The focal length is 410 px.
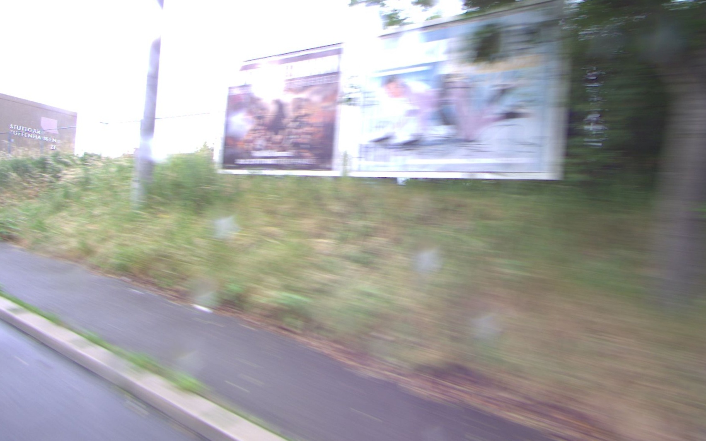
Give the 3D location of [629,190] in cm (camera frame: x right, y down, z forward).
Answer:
(383, -40, 570)

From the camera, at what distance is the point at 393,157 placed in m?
7.93

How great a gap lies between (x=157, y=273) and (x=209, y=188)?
2195 millimetres

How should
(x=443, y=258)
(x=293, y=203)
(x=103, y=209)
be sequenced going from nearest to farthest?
1. (x=443, y=258)
2. (x=293, y=203)
3. (x=103, y=209)

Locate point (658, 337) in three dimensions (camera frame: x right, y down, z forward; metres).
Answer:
(2.54, 0.94, 3.42)

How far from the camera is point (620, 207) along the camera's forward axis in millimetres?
5857

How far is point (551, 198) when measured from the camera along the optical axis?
657cm

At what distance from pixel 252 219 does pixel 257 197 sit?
2.06 ft

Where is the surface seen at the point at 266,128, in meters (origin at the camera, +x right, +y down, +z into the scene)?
(-2.05, -2.08, 9.68)

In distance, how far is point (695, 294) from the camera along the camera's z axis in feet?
13.1

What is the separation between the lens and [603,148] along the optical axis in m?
6.51

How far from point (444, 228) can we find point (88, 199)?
26.4 ft

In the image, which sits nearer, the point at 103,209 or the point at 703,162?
the point at 703,162

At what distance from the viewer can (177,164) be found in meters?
9.71

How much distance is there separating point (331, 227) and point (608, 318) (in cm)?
411

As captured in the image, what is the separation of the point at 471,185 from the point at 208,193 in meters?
5.19

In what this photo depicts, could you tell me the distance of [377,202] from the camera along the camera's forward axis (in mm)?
6946

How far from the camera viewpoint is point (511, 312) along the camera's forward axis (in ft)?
14.8

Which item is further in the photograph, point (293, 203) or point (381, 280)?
point (293, 203)

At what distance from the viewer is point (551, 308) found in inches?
173

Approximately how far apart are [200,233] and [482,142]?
16.2 feet

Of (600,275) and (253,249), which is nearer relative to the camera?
(600,275)

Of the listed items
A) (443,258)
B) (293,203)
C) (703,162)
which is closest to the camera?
(703,162)
